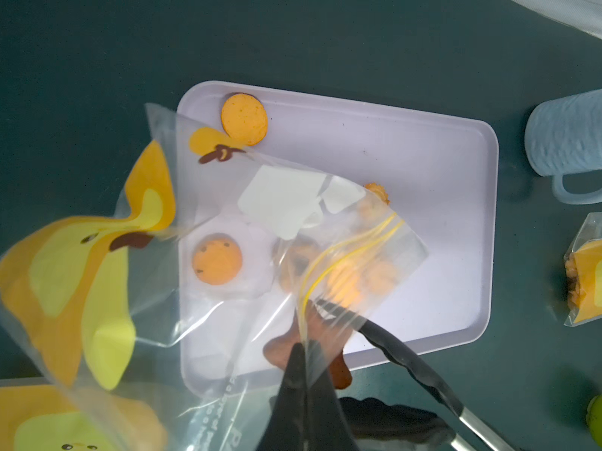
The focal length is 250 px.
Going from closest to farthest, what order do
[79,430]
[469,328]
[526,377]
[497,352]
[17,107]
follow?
[17,107] → [79,430] → [469,328] → [497,352] → [526,377]

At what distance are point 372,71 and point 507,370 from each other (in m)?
0.436

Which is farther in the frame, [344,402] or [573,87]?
[573,87]

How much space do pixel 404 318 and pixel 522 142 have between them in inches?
11.34

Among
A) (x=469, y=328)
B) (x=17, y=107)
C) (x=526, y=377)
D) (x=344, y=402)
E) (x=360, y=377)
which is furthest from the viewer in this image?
(x=526, y=377)

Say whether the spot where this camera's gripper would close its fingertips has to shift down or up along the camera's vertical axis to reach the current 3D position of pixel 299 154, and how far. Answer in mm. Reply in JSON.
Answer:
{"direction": "up", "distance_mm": 114}

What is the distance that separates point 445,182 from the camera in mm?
309

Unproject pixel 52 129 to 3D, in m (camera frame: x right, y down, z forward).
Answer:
(-0.188, -0.068, 0.192)

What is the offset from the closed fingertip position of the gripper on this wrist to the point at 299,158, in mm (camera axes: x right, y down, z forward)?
(-3, -110, 153)

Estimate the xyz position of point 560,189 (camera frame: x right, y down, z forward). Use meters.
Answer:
(0.366, -0.047, 0.349)

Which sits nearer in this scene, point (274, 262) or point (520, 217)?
point (274, 262)

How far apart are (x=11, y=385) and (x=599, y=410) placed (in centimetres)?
78.1

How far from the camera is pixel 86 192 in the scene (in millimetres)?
202

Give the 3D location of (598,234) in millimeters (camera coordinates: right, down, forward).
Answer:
(463, 13, 386)

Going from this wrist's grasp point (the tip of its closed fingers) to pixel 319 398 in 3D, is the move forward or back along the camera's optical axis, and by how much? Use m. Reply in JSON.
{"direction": "back", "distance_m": 0.027}

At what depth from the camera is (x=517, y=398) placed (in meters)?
0.386

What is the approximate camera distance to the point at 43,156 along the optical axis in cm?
19.2

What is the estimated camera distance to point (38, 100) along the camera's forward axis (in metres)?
0.188

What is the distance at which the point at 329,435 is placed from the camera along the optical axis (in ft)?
0.197

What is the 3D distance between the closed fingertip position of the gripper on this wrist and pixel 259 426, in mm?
215

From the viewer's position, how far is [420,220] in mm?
302

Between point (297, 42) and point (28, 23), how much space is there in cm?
20.6

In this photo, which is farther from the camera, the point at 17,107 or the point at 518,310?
the point at 518,310

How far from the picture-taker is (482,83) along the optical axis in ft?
1.044

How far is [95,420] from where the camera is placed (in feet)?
0.695

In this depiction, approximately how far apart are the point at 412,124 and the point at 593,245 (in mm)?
361

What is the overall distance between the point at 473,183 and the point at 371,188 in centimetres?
15.6
